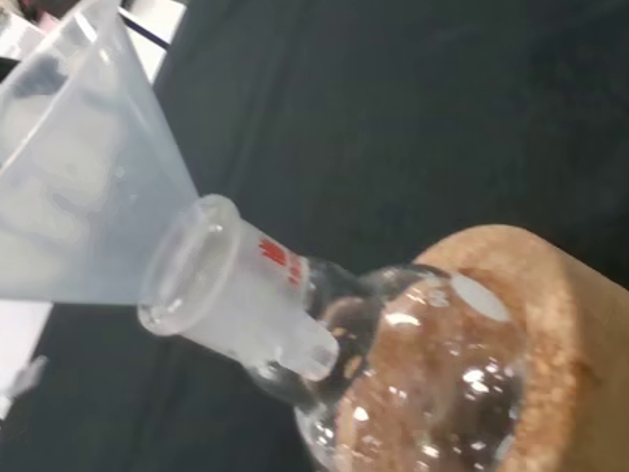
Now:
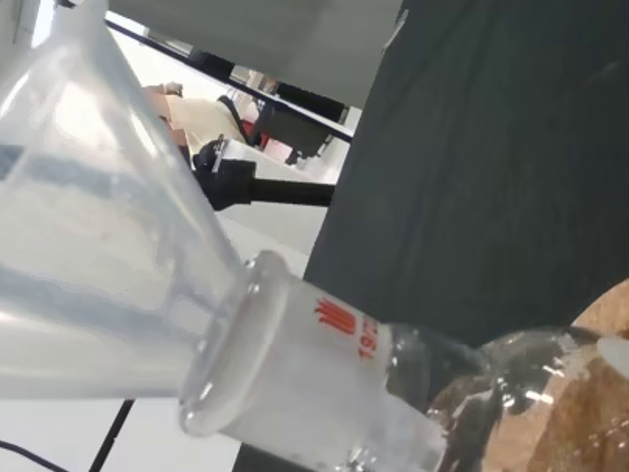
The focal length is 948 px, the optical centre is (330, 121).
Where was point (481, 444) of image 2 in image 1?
[363, 349]
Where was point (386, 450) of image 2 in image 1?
[299, 351]
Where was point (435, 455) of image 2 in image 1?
[331, 355]
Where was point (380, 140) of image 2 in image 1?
[204, 50]
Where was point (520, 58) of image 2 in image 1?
[357, 6]
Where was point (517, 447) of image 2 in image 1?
[389, 352]
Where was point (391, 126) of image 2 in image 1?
[216, 42]
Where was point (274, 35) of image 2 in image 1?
out of view
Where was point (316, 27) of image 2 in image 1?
out of view
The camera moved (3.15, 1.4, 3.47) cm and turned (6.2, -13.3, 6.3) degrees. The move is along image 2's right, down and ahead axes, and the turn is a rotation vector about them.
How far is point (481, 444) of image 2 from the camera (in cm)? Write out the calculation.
In image 1: (363, 349)
Lens distortion: small
Without the rotation = (363, 349) rotated by (-6.2, 13.3, -6.3) degrees = (627, 455)
Shift in x = 627 - 481 = 146 px
Pixels from centre = 627 - 330 = 297 px
Depth = (focal length * move right - pixels from centre * move ahead) / shift = (948 * 3.15 - 297 * 3.47) / 146 = (2986.2 - 1030.59) / 146 = 1955.61 / 146 = 13.4 cm
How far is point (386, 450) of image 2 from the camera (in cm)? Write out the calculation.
In image 1: (299, 351)
Lens distortion: small
Without the rotation = (299, 351) rotated by (-6.2, 13.3, -6.3) degrees = (557, 460)
Shift in x = 557 - 386 = 171 px
Pixels from centre = 557 - 330 = 227 px
Depth = (focal length * move right - pixels from centre * move ahead) / shift = (948 * 3.15 - 227 * 3.47) / 171 = (2986.2 - 787.69) / 171 = 2198.51 / 171 = 12.9 cm
